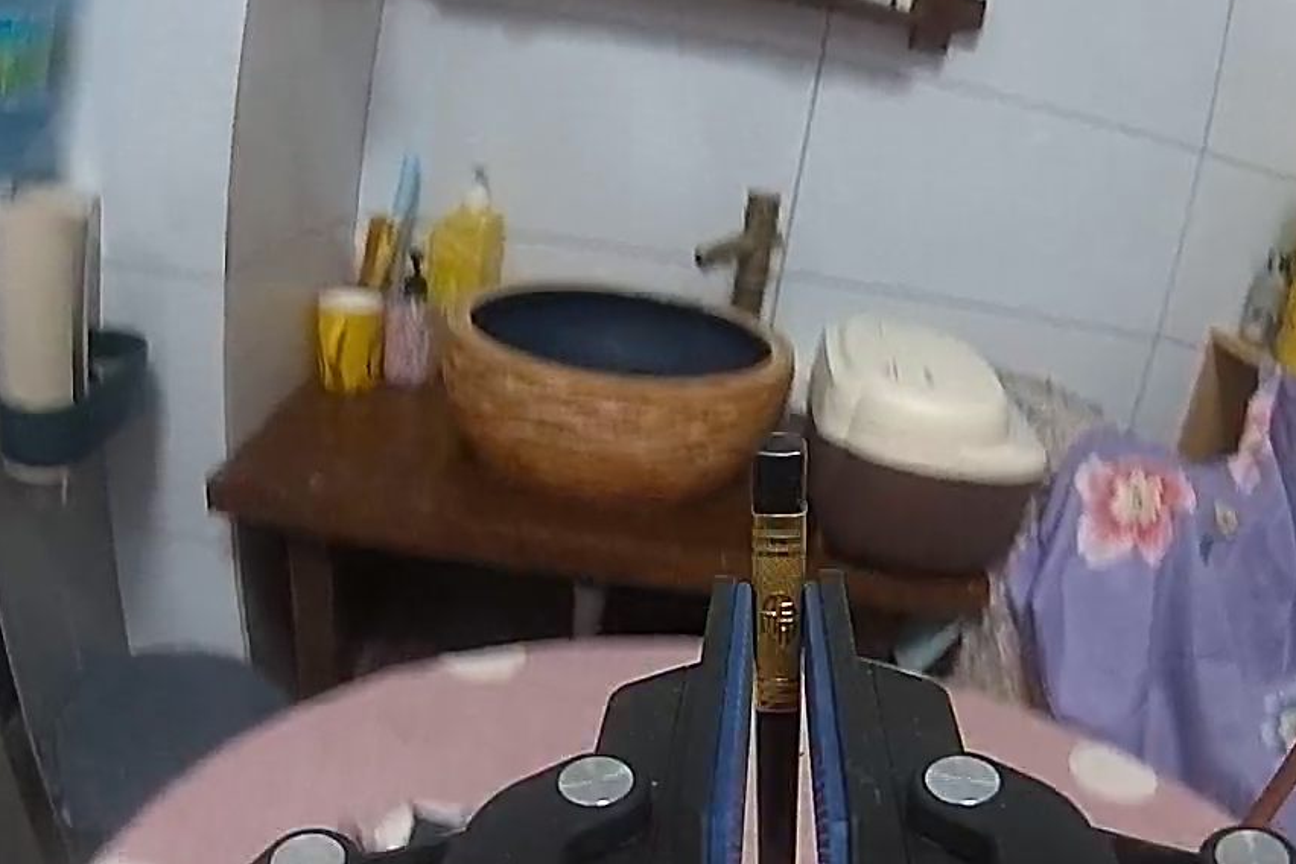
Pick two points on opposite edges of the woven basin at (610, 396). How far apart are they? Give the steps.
True span ~ 33.9 cm
Edge pixels: (442, 364), (771, 425)
Apparent span = sqrt((771 - 442)**2 + (425 - 364)**2) = 335 px
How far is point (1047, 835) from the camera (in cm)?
6.8
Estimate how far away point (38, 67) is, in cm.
62.4
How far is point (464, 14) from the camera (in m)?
1.120
